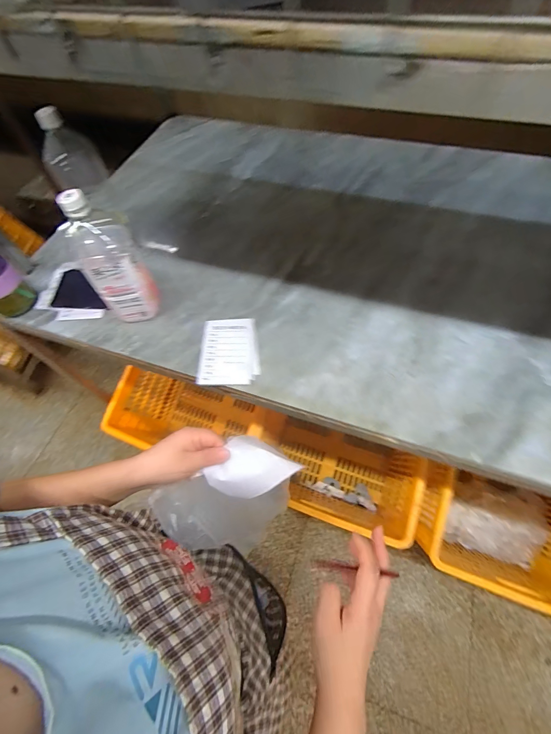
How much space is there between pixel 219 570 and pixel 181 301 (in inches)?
18.18

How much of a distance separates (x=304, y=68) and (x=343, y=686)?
511 millimetres

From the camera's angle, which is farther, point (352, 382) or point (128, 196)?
point (128, 196)

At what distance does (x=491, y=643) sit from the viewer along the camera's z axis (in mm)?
1072

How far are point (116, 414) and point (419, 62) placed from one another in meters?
1.089

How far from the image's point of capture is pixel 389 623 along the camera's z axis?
3.588 ft

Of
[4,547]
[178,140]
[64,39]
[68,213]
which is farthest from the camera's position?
[178,140]

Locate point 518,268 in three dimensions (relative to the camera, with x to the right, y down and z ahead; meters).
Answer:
(0.427, -0.174, 0.570)

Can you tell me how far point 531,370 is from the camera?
0.514 m

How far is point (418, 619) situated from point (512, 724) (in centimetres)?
34.3

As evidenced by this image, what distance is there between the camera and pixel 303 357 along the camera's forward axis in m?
0.551

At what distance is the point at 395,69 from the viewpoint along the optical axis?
0.219m

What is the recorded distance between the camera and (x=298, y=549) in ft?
3.987

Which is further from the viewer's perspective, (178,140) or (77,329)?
(178,140)

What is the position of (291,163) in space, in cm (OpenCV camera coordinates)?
(4.0, -51.8, 82.4)

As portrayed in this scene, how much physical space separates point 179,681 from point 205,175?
3.115 ft

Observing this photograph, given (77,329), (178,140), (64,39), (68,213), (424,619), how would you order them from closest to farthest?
(64,39) < (68,213) < (77,329) < (178,140) < (424,619)

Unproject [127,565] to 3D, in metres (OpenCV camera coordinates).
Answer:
(-0.116, 0.156, 0.254)

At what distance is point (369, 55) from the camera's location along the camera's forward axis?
219 mm

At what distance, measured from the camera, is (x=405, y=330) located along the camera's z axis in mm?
566

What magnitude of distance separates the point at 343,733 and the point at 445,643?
110.7 cm

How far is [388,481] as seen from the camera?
1.204 metres

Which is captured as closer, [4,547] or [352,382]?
[4,547]
